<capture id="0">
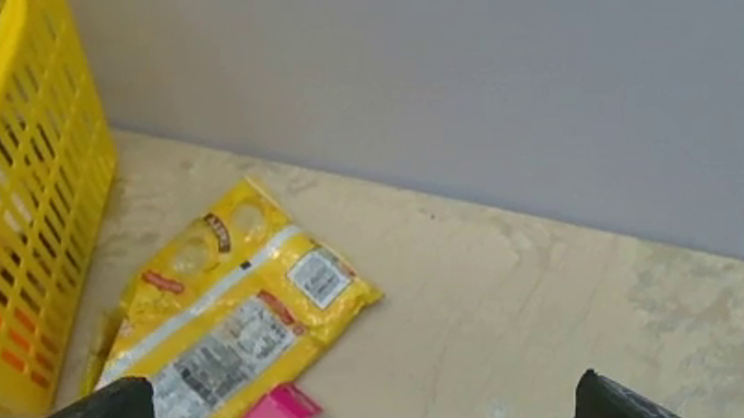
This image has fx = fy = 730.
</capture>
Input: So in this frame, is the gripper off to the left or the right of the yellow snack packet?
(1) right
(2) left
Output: (1) right
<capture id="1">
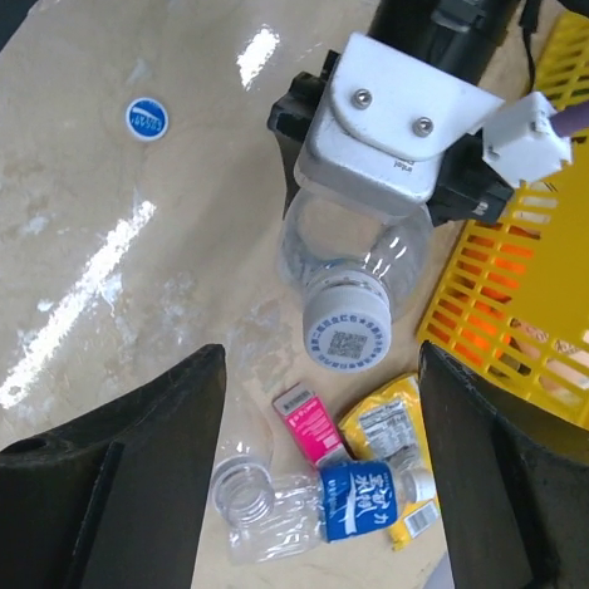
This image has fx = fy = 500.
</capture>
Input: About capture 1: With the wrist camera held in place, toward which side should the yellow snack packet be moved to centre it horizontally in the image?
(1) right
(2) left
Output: (2) left
